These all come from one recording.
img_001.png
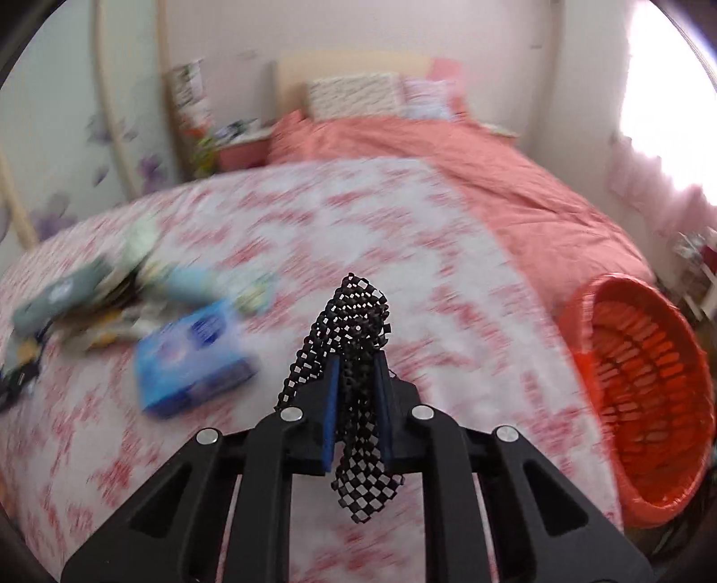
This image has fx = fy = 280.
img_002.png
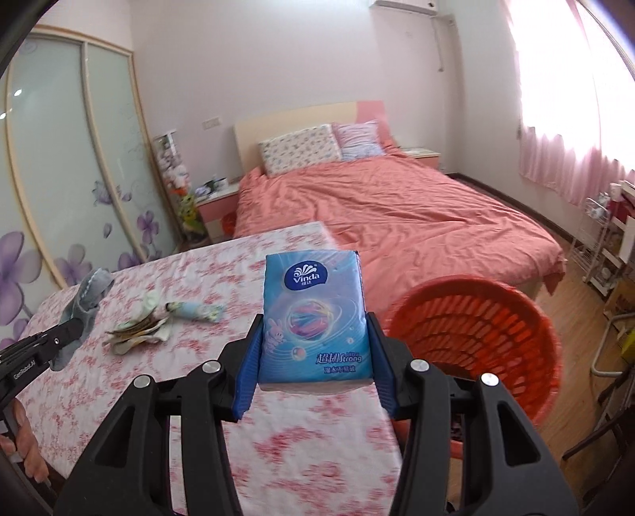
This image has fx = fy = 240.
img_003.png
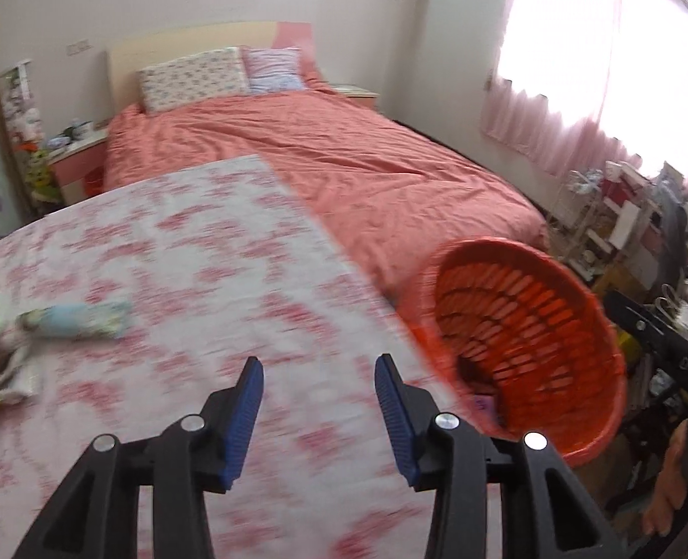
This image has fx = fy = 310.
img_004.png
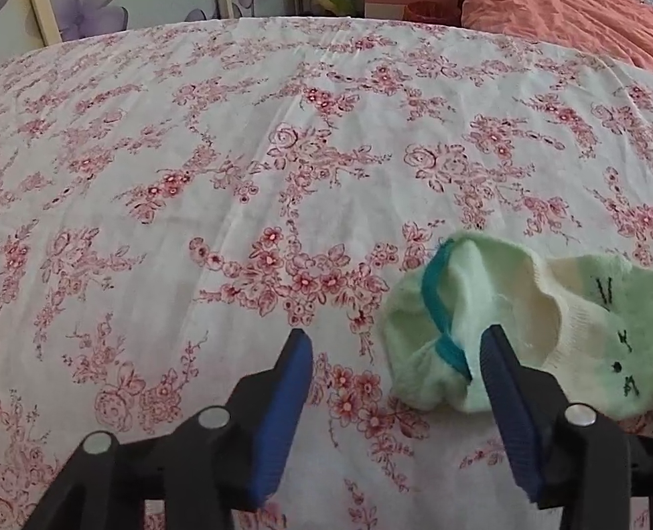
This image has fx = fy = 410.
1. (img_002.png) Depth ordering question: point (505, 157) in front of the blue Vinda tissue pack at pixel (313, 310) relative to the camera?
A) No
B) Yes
A
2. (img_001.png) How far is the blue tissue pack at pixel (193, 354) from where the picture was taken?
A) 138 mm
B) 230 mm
A
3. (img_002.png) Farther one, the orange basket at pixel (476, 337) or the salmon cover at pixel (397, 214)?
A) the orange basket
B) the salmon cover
B
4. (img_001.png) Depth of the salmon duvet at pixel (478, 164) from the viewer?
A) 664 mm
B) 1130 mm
B
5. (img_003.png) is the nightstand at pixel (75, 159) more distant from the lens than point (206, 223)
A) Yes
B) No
A
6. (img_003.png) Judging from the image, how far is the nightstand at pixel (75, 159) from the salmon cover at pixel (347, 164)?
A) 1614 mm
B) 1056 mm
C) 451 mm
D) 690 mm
A
